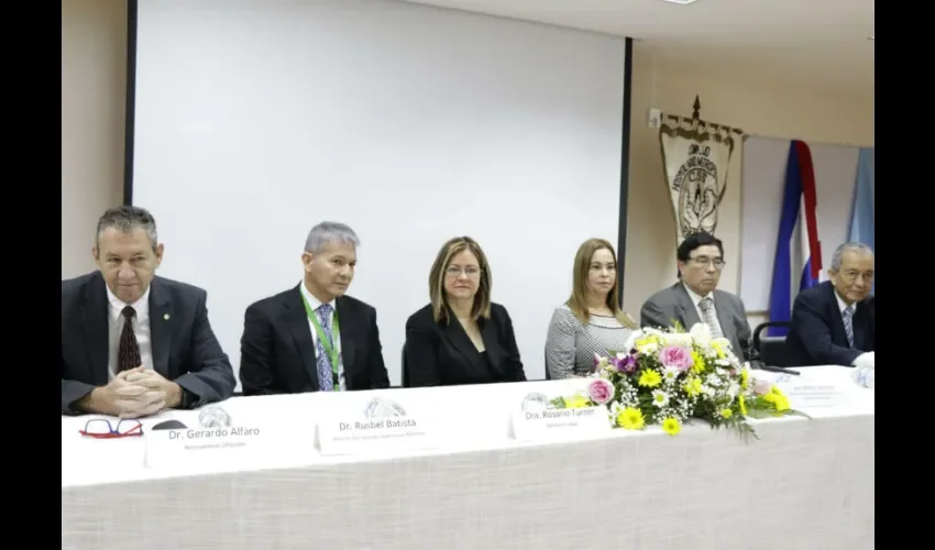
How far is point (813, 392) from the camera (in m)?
2.062
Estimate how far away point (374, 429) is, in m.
1.494
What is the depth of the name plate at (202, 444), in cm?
135.9
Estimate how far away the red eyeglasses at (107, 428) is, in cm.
153.3
